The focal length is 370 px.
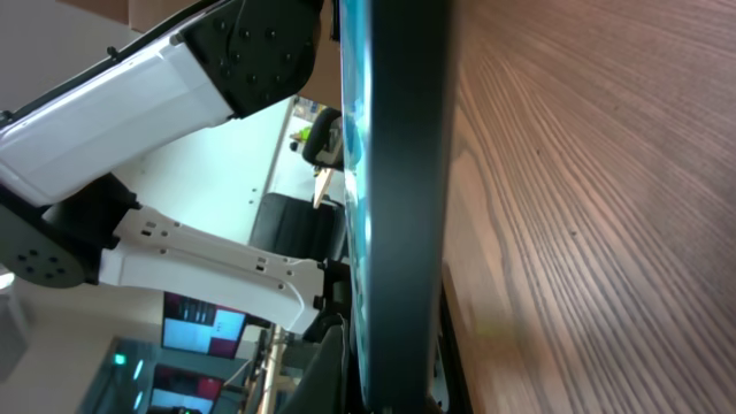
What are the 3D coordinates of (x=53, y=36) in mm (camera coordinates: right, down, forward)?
(-2348, -1284, 2793)

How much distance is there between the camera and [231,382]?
2107 millimetres

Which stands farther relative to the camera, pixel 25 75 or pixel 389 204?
pixel 25 75

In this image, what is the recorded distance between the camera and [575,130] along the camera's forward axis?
1.103ft

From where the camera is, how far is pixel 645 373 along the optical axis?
0.227 meters

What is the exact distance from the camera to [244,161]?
3.362 meters

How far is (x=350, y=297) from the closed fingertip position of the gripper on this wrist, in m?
0.299

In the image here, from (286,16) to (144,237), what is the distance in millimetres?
242

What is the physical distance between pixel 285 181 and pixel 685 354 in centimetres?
329.4

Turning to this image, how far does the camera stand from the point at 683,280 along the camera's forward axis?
8.74 inches

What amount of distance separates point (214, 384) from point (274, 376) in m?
0.715

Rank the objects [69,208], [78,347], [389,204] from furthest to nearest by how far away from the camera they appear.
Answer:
[78,347] > [69,208] > [389,204]

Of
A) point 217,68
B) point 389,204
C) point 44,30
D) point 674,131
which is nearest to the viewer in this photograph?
point 389,204

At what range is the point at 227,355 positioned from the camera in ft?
6.270

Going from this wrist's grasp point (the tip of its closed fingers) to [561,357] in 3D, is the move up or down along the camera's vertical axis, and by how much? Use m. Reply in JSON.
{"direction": "down", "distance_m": 0.082}

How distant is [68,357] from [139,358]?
0.665 meters

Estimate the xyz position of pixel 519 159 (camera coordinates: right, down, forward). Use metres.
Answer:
(0.168, -0.051, 0.403)

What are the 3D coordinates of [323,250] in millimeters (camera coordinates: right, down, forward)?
(-272, 296, 2511)

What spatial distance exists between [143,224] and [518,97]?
16.53 inches

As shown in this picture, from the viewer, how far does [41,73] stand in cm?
286.9

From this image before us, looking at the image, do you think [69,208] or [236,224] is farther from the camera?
[236,224]

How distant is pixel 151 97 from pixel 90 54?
3581 mm

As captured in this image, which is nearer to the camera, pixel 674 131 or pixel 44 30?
pixel 674 131

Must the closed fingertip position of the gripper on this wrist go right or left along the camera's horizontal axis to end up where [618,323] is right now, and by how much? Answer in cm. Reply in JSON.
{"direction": "right", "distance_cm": 17.3}

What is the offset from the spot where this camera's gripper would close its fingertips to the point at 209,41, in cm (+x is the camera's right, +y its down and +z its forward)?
(-8.6, -12.6, 11.1)

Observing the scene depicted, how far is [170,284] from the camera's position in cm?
34.5

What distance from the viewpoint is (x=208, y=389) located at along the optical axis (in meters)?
2.057
